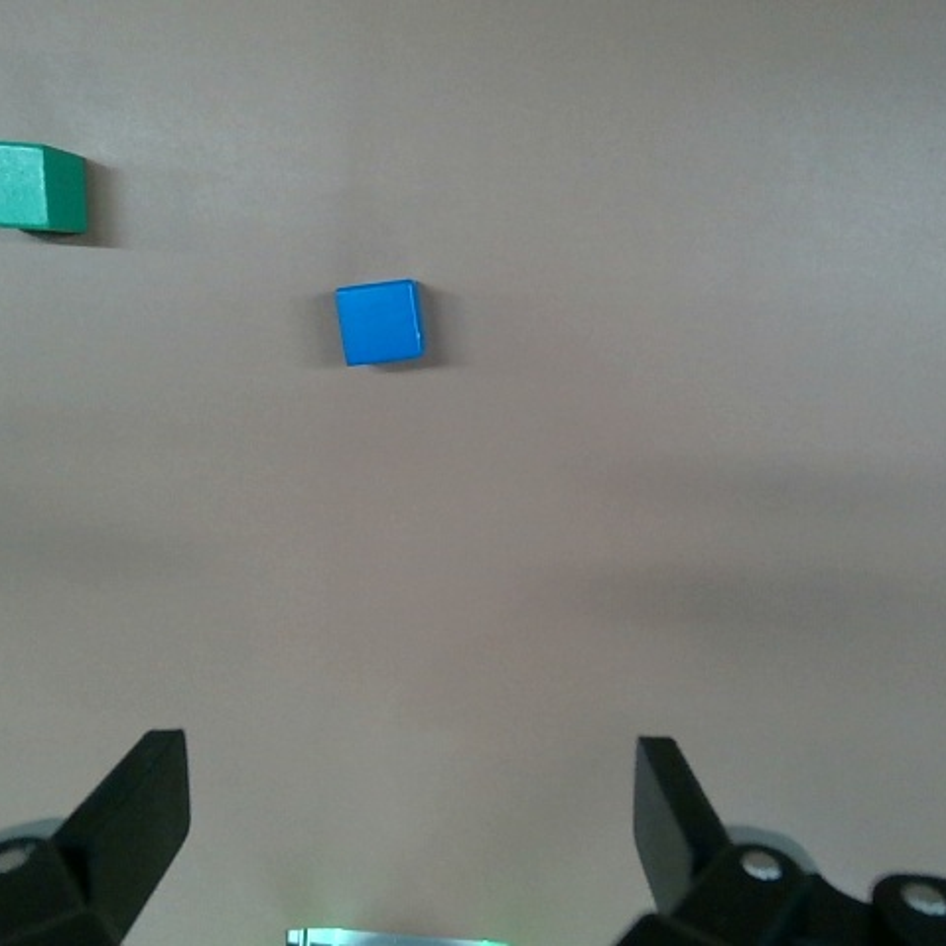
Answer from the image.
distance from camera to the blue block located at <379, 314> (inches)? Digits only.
19.0

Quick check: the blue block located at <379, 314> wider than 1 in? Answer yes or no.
Yes

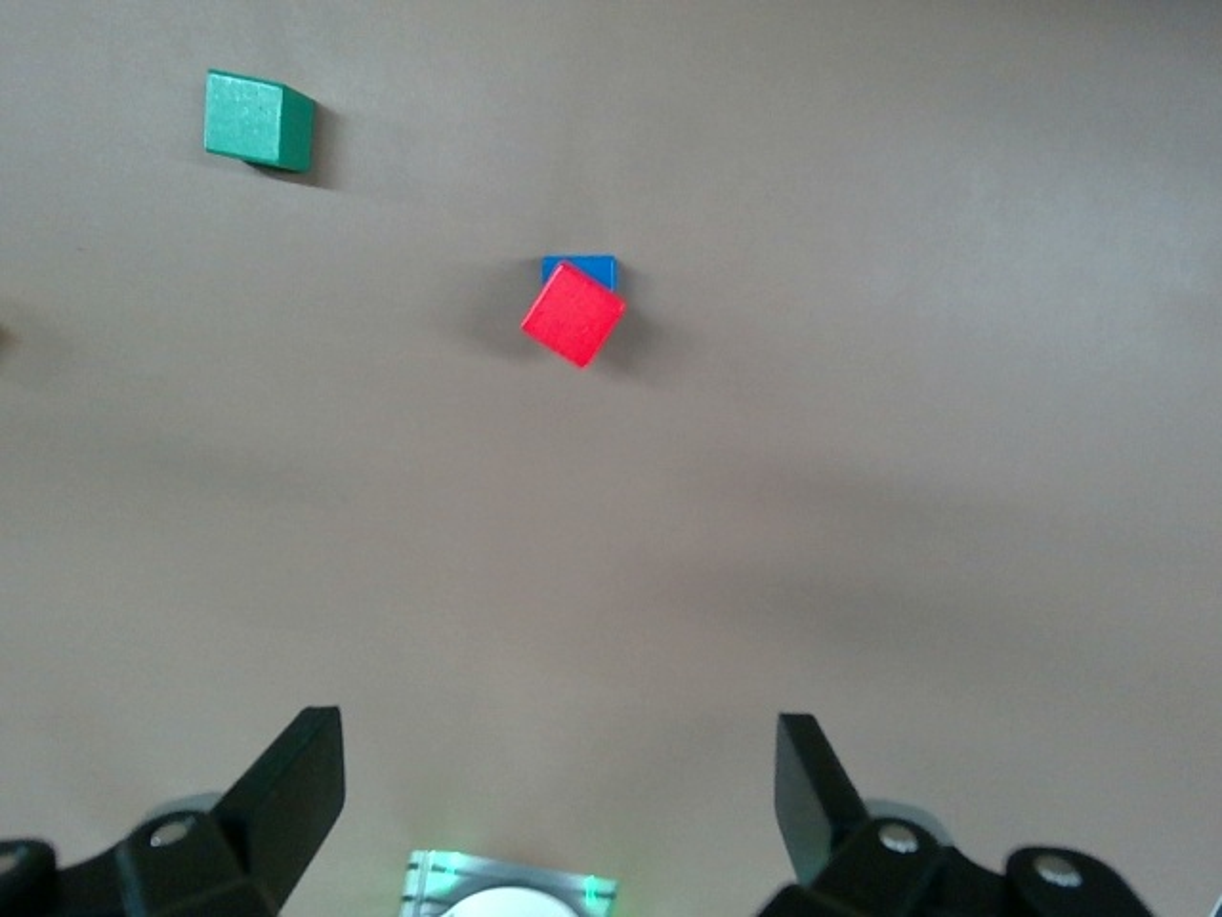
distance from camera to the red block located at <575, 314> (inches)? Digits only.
17.8

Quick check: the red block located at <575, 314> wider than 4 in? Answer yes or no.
No

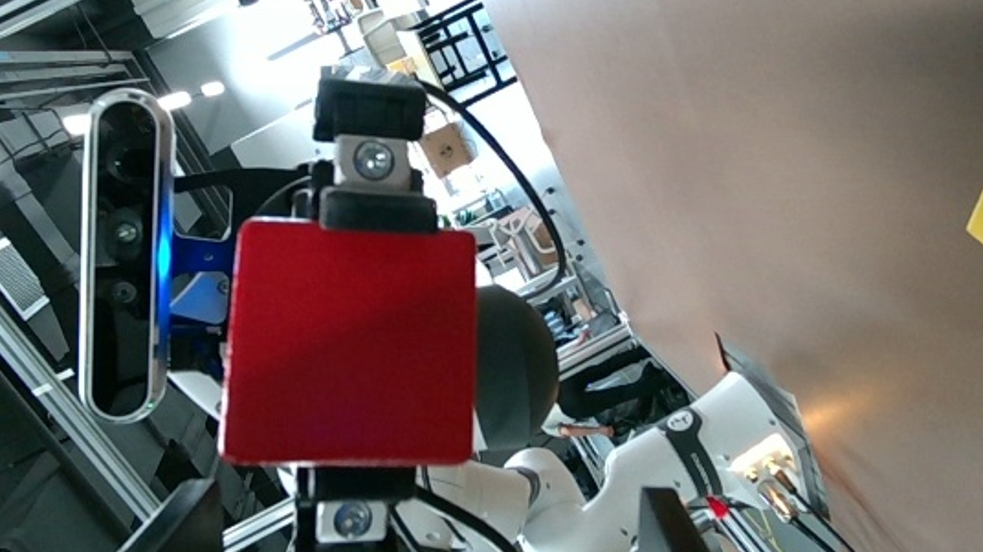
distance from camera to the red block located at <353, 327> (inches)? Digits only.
5.3

